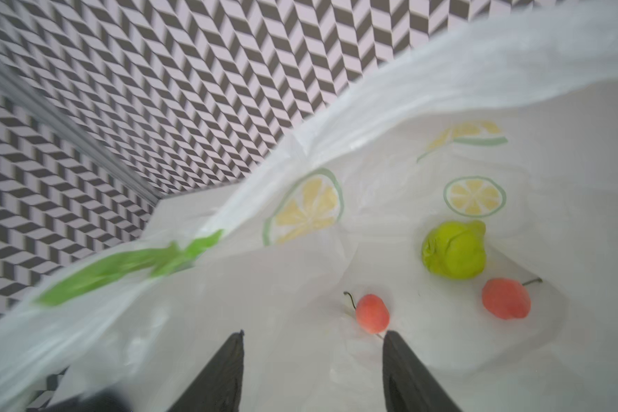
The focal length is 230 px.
(1) You're trying to reach the yellow-green pear. Move left or right?
(A) left
(B) right
Solution: (B) right
(2) Determine if the end effector, advanced 30 cm along its pointing direction, would still be short of the yellow-green pear.
(A) No
(B) Yes
Solution: (A) No
